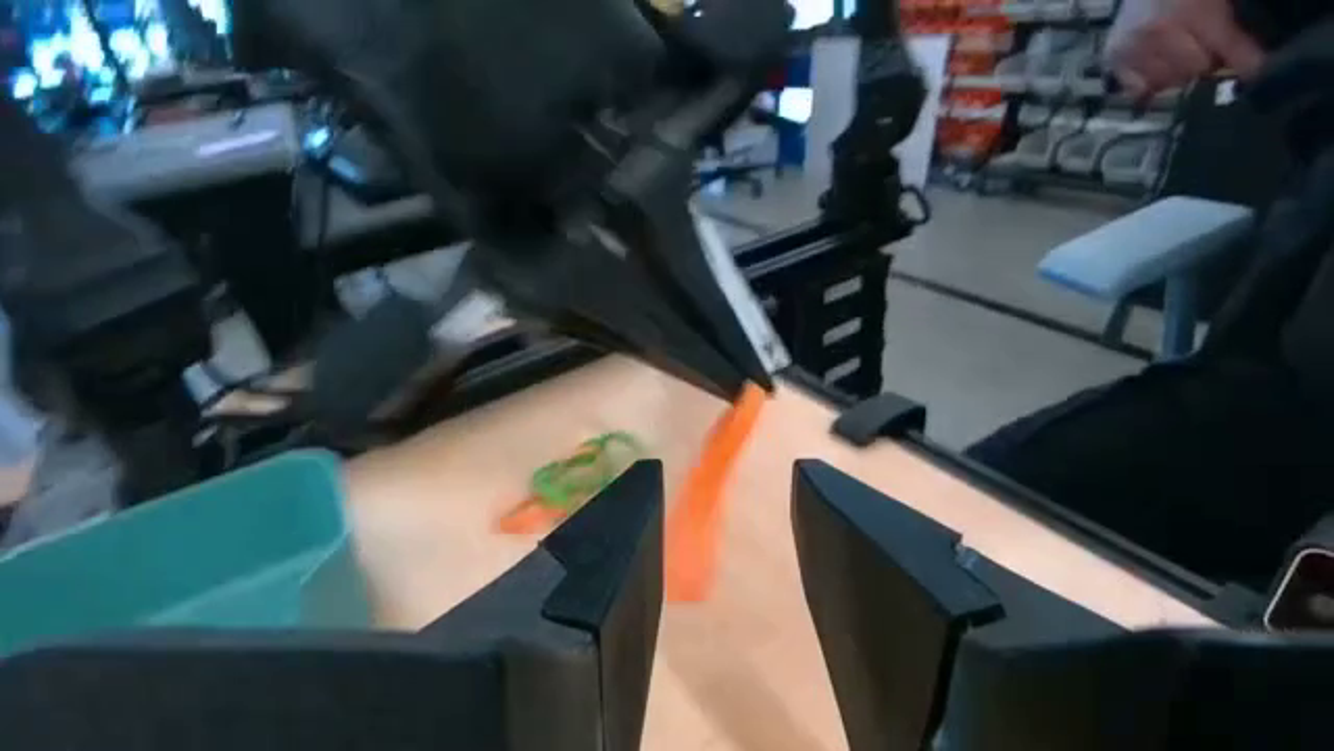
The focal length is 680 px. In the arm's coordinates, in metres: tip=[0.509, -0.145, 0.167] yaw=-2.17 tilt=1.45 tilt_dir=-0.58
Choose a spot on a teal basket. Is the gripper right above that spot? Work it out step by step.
Teal basket: pixel (230, 555)
Going straight down, the gripper lands: below the image
Gap right in the image ≈ -0.255 m
Gap up in the image ≈ 0.171 m
Image right, in the arm's axes = (cos(yaw), sin(yaw)) = (cos(-2.17), sin(-2.17)) = (-0.564, -0.826)
Image up, in the arm's axes = (-sin(yaw), cos(yaw)) = (0.826, -0.564)
Move = gap right * image right + gap up * image up = -0.255 * (-0.564, -0.826) + 0.171 * (0.826, -0.564) = (0.285, 0.114) m
Goal = tip + move = (0.509, -0.145) + (0.285, 0.114) = (0.794, -0.031) m
Distance to move = sqrt(0.285^2 + 0.114^2) = 0.307 m
Lined up (within 0.02 m)? 0.307 >= 0.02, so no
